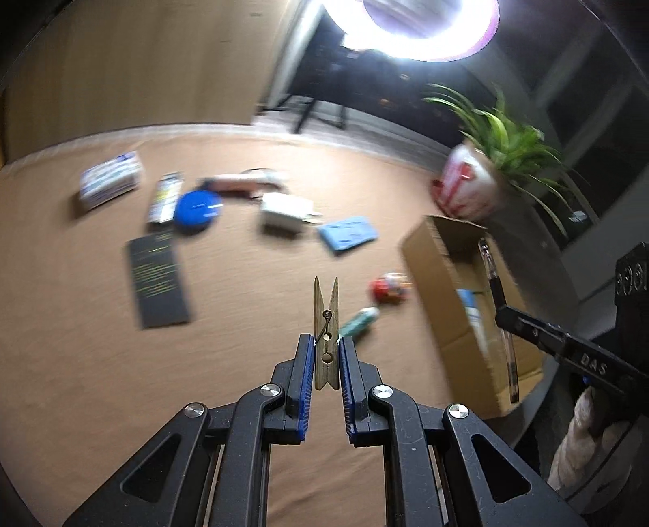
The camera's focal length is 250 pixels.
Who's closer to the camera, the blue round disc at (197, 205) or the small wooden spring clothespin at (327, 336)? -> the small wooden spring clothespin
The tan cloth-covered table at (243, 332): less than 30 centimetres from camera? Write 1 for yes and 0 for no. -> 1
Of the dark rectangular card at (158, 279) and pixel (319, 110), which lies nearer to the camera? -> the dark rectangular card at (158, 279)
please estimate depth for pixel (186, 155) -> 27 centimetres
